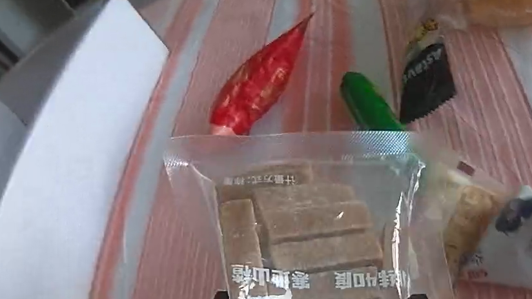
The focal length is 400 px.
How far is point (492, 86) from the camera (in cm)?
22.2
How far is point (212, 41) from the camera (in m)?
0.38
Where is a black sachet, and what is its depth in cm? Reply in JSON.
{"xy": [427, 73], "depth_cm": 22.0}
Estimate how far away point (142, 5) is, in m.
2.01
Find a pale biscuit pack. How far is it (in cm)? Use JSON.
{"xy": [466, 212], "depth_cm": 15.1}
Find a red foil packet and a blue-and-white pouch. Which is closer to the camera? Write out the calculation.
Red foil packet: pixel (259, 82), depth ~ 27.0 cm
Blue-and-white pouch: pixel (524, 244), depth ~ 13.7 cm
Depths: 13.7 < 27.0
Closer to the camera: blue-and-white pouch
